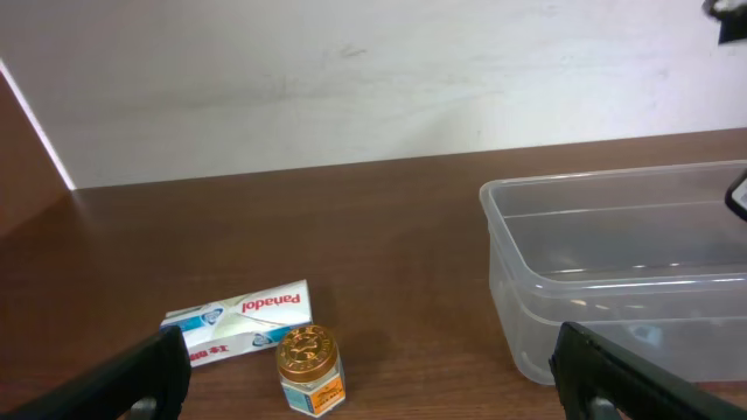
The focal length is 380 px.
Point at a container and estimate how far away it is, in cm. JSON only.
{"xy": [619, 243], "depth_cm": 32.4}
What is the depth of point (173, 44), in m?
0.547
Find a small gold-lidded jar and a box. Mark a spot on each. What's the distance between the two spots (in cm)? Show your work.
Small gold-lidded jar: pixel (309, 363), depth ≈ 23.5 cm
Box: pixel (237, 326), depth ≈ 29.7 cm
Gap across the image ≈ 6.8 cm
Depth gap = 29.7 - 23.5 = 6.2 cm
Distance = √(gap across the image² + depth gap²) = √(6.8² + 6.2²) = 9.2 cm
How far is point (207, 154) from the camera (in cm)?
62.9
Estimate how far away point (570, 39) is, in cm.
53.7
